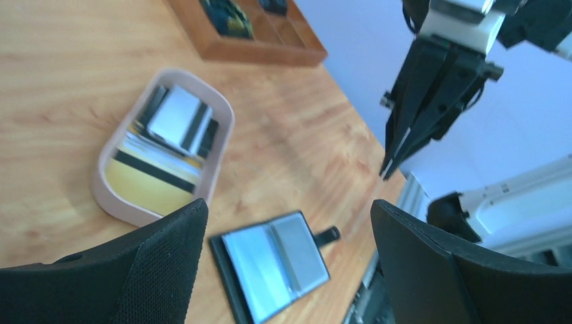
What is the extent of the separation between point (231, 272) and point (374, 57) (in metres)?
0.665

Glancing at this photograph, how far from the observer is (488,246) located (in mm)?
771

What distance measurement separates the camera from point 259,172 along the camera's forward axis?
41.7 centimetres

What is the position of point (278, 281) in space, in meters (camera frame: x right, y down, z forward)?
(-0.014, 0.135, 0.339)

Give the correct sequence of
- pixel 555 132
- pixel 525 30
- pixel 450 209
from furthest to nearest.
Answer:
pixel 555 132
pixel 450 209
pixel 525 30

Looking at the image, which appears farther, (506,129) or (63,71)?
(506,129)

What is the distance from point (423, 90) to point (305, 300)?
27.6cm

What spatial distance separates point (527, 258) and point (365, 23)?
0.726m

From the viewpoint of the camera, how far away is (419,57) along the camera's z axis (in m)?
0.255

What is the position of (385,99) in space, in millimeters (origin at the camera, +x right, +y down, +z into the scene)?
(107, -74, 331)

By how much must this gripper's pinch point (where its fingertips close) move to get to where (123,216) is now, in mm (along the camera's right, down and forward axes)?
(-152, 28, 113)

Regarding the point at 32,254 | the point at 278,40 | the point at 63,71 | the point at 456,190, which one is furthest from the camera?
the point at 456,190

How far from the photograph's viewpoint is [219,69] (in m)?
0.472

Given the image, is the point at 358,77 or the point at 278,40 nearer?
the point at 278,40

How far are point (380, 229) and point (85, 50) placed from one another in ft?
1.219

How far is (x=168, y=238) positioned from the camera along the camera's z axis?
0.099m

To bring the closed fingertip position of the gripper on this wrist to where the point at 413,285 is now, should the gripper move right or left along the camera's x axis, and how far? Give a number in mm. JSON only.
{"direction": "right", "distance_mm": 41}

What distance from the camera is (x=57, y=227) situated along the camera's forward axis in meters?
0.233

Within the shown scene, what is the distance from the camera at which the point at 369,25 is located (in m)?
0.739

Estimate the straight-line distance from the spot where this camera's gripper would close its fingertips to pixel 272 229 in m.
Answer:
0.226

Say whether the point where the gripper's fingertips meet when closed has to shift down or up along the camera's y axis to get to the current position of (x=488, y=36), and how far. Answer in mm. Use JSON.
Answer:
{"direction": "up", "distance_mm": 124}

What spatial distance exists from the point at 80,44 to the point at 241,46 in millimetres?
221

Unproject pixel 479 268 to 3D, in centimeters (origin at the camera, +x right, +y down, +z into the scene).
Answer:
(4.1, 2.3, 6.3)

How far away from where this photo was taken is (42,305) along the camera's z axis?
0.177ft

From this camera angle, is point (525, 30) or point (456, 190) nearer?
point (525, 30)

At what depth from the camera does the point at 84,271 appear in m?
0.060

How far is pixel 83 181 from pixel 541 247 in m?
0.937
